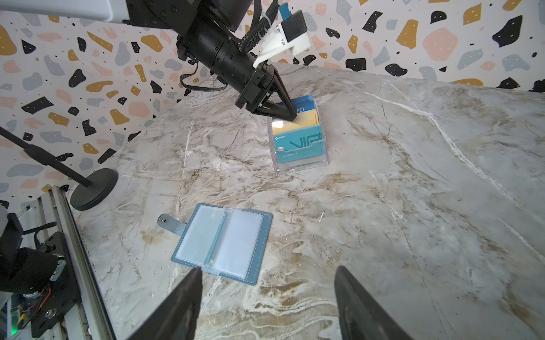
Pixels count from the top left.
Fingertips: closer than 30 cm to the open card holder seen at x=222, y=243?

Yep.

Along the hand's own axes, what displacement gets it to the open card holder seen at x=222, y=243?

Left: 7.1 cm, down: 15.3 cm, forward: 16.3 cm.

